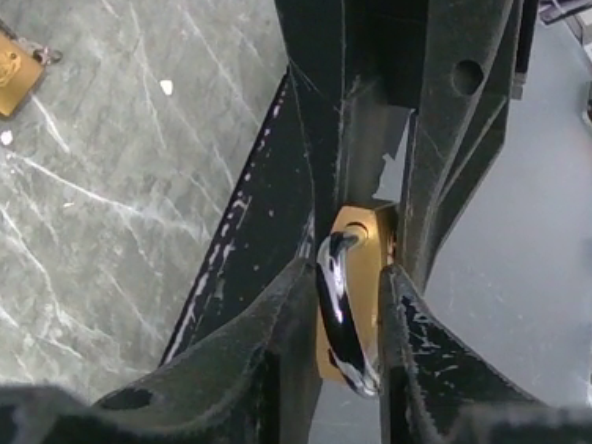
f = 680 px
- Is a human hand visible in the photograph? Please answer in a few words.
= No, none is visible.
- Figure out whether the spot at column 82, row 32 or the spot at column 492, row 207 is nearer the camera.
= spot at column 82, row 32
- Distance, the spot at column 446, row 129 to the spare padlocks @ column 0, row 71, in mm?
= 272
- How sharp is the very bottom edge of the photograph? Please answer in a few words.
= Blurred and out of focus.
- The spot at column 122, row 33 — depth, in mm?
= 428
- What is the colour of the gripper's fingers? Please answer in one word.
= Black
